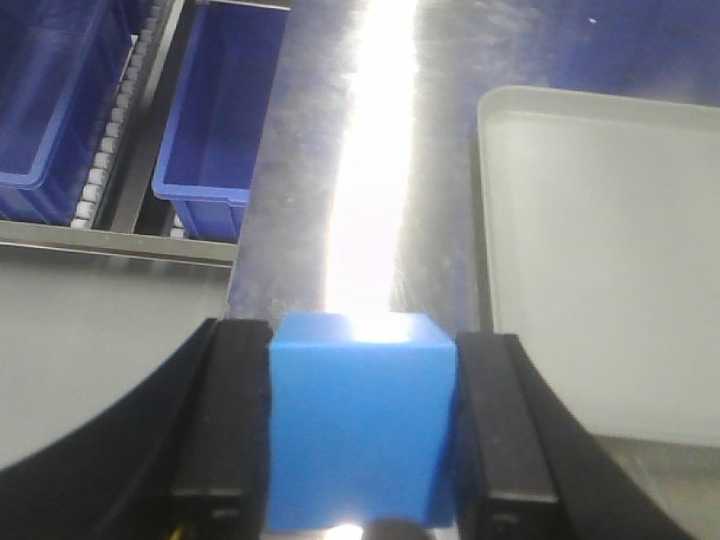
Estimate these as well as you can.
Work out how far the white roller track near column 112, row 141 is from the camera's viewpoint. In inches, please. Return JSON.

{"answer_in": 41.3}

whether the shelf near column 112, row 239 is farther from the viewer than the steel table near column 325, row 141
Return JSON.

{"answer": true}

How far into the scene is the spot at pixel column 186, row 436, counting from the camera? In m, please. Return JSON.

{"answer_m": 0.088}

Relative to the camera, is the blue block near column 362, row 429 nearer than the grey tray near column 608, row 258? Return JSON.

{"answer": true}

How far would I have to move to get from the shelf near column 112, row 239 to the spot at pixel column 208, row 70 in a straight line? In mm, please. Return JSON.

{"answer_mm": 334}

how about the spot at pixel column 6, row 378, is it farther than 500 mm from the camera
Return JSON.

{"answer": true}

